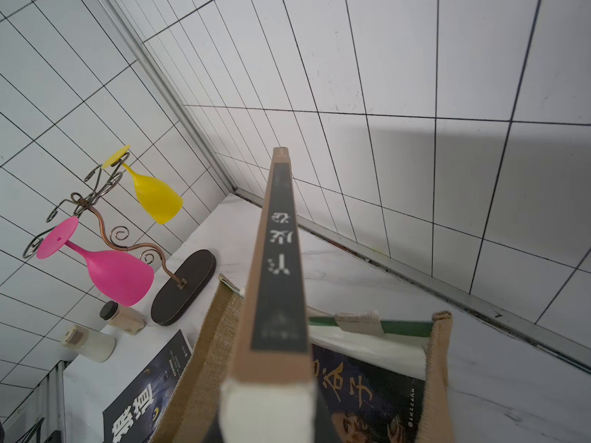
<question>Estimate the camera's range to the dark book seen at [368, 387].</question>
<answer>374 millimetres</answer>
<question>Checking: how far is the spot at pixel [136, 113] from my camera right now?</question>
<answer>642 millimetres</answer>
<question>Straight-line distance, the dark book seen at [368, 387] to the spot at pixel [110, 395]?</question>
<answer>596 millimetres</answer>
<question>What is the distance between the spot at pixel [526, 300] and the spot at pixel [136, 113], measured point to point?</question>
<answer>882 millimetres</answer>
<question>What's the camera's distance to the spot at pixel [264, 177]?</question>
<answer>673 millimetres</answer>
